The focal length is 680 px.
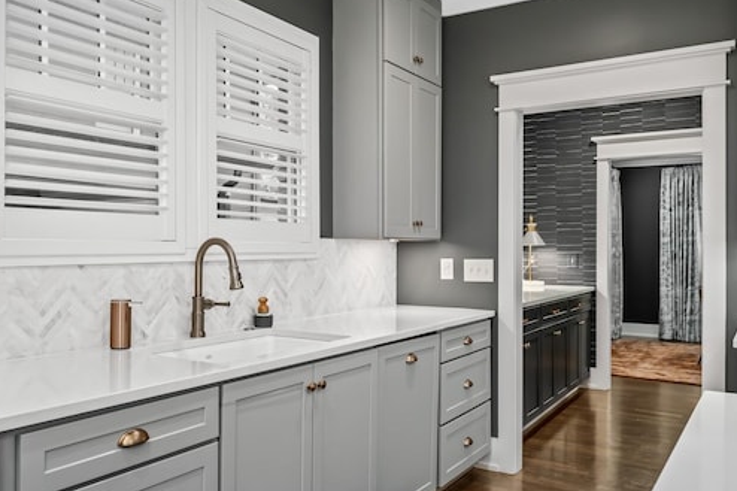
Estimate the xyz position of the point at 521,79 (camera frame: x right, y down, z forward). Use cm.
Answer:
(87, -94, 392)

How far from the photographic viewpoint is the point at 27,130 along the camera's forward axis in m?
2.17

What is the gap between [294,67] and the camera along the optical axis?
337cm

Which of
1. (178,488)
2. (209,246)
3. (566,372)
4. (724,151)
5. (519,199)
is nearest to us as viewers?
(178,488)

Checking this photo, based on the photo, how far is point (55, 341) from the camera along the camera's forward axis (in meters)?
2.21

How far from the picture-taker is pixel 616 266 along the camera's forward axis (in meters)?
9.22

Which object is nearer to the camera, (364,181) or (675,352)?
(364,181)

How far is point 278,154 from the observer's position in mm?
3283

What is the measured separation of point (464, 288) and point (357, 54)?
1503 mm

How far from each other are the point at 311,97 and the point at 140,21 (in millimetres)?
1130

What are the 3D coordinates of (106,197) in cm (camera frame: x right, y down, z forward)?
(-96, -18, 244)

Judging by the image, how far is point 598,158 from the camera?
6.65 meters

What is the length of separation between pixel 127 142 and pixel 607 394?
16.8ft

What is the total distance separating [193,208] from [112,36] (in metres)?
0.71

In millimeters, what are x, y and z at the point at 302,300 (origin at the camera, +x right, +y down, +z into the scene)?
(-341, 282, 3441)

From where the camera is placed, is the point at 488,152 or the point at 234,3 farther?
the point at 488,152

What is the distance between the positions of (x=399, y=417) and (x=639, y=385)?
4345 mm

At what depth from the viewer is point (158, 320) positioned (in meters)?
2.60

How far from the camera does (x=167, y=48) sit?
2605 mm

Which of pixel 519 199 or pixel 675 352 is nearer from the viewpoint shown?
pixel 519 199

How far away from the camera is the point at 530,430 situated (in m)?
4.95

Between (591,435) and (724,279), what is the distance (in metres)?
1.87

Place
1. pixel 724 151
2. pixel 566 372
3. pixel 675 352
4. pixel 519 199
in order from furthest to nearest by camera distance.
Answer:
pixel 675 352, pixel 566 372, pixel 519 199, pixel 724 151
